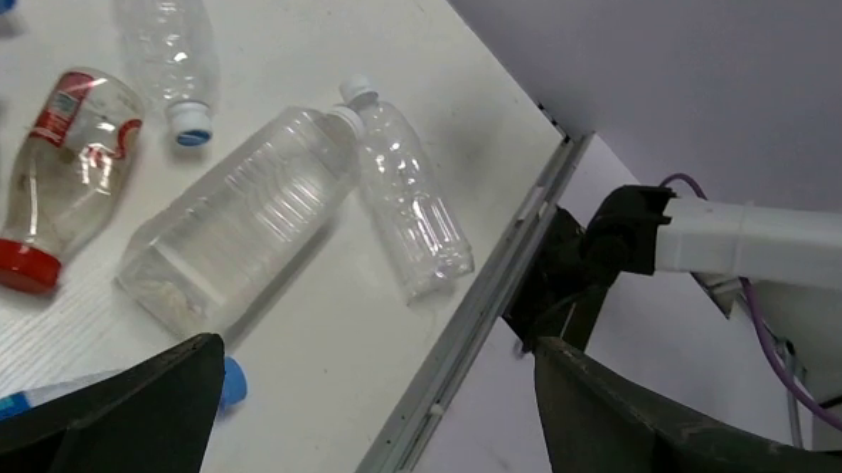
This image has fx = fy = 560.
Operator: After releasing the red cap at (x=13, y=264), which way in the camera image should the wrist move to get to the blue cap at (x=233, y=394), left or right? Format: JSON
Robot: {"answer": "right"}
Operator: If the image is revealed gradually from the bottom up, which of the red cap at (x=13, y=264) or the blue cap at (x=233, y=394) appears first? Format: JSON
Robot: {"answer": "the blue cap"}
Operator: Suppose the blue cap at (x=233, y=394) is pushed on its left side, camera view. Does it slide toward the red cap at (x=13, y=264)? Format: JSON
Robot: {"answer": "no"}
